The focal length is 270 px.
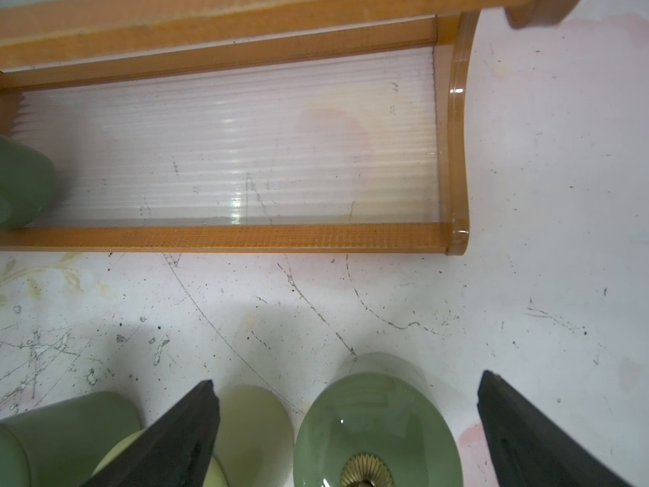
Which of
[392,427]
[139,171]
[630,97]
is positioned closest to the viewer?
[392,427]

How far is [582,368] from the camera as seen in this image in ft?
0.557

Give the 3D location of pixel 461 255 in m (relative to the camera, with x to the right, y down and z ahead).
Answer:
(0.096, 0.007, 0.182)

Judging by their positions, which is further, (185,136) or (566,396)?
(185,136)

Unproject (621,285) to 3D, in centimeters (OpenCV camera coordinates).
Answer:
(20.6, 2.7, 17.3)

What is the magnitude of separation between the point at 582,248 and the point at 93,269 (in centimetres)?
41.8

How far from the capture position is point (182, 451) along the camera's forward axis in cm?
8.3

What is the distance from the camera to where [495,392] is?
81 mm

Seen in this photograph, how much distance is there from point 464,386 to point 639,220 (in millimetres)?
168

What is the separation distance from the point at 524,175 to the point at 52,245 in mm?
405

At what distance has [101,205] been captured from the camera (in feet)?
0.943

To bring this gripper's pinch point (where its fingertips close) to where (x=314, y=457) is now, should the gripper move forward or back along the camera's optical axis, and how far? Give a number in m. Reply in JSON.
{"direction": "forward", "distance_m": 0.034}

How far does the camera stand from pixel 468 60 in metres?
0.163

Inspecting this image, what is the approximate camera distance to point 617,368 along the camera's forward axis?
16.5 centimetres

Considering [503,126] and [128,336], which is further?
[128,336]

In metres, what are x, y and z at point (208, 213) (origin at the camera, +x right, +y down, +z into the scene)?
(-0.105, -0.026, 0.259)

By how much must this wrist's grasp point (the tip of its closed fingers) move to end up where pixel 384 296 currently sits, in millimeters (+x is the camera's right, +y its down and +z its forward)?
(39, -11, 113)

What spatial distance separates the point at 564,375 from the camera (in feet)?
0.563

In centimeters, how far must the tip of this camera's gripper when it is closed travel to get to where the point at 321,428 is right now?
5.0

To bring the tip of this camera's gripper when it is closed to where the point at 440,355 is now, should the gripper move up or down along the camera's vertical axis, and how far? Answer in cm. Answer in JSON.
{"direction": "down", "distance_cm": 2.6}

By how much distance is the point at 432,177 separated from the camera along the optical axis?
0.218 meters

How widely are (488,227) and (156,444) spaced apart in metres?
0.220

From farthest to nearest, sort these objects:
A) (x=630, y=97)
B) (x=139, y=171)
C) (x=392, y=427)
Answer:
1. (x=139, y=171)
2. (x=630, y=97)
3. (x=392, y=427)

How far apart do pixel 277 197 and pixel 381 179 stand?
9.2 cm

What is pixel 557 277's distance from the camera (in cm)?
18.3

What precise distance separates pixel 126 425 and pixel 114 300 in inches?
3.91
